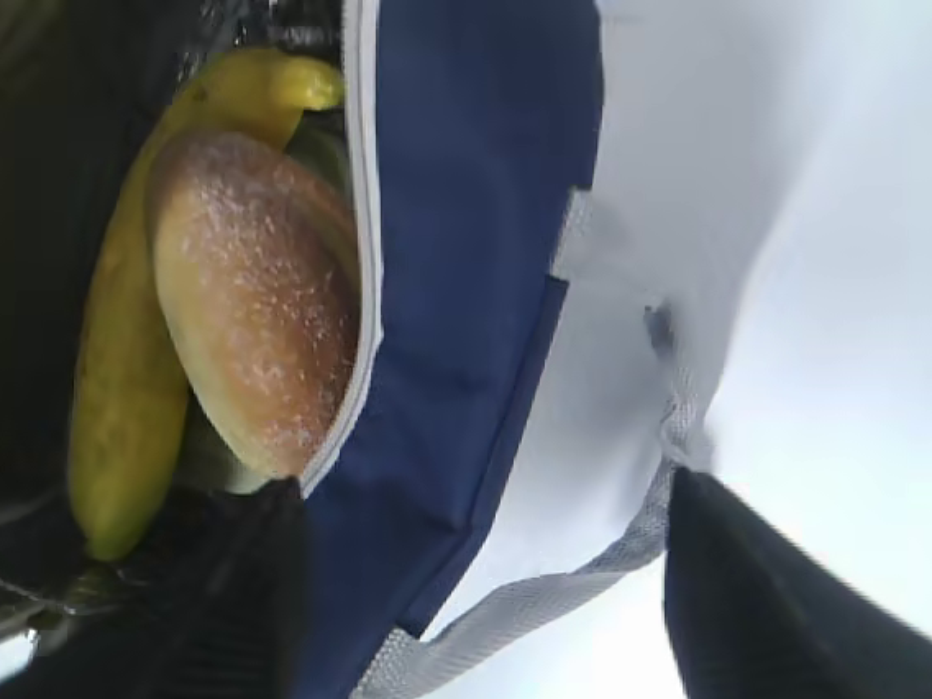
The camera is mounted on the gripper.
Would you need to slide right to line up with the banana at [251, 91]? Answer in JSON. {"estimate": false}
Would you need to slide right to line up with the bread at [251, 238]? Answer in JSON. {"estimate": false}
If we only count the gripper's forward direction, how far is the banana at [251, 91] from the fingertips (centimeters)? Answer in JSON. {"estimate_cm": 16.2}
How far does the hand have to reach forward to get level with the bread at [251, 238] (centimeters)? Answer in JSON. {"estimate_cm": 11.4}
